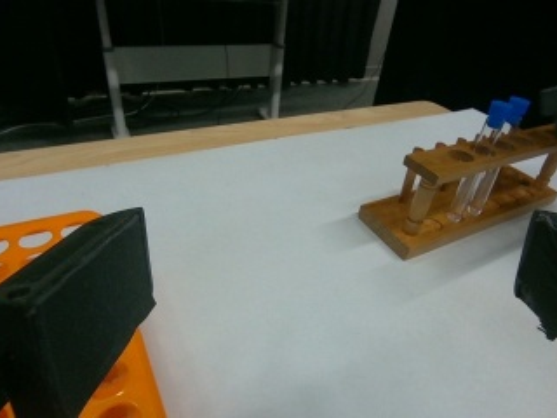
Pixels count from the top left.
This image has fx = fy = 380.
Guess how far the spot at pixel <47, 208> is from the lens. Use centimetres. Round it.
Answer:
34cm
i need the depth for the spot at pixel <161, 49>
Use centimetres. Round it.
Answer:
164cm
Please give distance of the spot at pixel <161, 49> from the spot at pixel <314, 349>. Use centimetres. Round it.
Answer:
168cm
